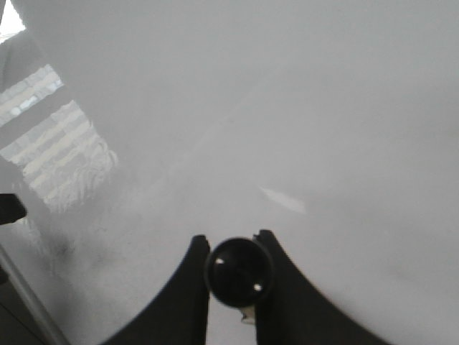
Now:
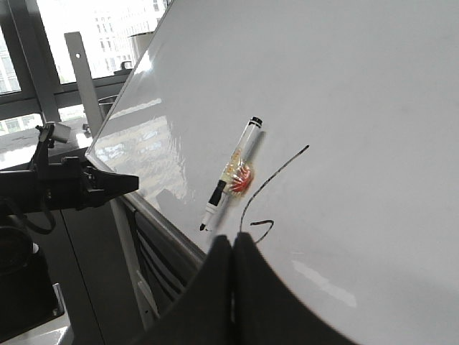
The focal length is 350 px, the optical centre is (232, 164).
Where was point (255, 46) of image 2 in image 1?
[137, 67]
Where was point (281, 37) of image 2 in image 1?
[172, 58]
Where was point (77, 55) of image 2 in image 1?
out of view
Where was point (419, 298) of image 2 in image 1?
out of view
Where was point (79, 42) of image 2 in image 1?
out of view
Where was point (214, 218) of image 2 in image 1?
out of view
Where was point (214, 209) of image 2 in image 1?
out of view
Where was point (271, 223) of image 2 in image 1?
out of view
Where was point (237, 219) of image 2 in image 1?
out of view
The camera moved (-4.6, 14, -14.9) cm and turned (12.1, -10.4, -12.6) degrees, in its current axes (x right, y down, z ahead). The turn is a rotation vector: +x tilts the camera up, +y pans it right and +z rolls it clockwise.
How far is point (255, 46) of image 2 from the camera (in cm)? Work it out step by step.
Match in image 1: (137, 67)
Lens distortion: small
With the camera's turn undone = (137, 67) rotated by (-12.1, 10.4, 12.6) degrees = (219, 134)
Shift in y = 134 - 46 = 88 px
Pixels from centre = 134 - 164 = -30 px
Depth = (focal length · move down - pixels from centre · move ahead) / shift = (350 · 14 - (-30) · (-14.9)) / 88 = (4900 - 447) / 88 = 4453 / 88 = 50.6 cm
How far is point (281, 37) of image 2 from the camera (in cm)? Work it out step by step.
Match in image 1: (172, 58)
Lens distortion: small
With the camera's turn undone = (172, 58) rotated by (-12.1, 10.4, 12.6) degrees = (252, 132)
Shift in y = 132 - 37 = 95 px
Pixels from centre = 132 - 164 = -32 px
Depth = (focal length · move down - pixels from centre · move ahead) / shift = (350 · 14 - (-32) · (-14.9)) / 95 = (4900 - 476.8) / 95 = 4423.2 / 95 = 46.6 cm
